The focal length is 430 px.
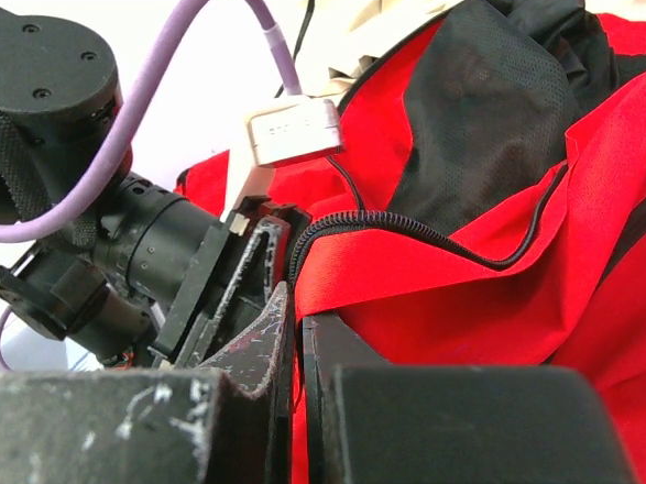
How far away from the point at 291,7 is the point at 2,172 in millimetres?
721

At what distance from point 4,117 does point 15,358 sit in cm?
50.2

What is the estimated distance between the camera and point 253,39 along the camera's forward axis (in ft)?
2.483

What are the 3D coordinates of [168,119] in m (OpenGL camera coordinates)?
(-0.261, 0.208, -0.721)

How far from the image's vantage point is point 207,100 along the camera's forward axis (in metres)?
0.747

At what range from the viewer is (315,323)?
0.355 feet

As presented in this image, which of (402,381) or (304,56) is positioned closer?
(402,381)

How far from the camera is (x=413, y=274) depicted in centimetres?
13.3

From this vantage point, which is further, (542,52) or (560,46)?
(560,46)

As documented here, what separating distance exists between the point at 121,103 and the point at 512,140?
0.227m

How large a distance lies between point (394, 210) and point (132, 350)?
12.35 inches

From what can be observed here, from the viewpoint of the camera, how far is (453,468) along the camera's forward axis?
30 millimetres

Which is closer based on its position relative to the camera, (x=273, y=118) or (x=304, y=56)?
(x=273, y=118)

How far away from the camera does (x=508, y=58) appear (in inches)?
11.53

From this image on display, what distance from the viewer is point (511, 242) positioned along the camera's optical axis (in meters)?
0.219

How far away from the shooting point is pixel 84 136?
17.4 cm

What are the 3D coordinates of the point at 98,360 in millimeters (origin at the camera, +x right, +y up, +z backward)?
(-240, -126, -451)
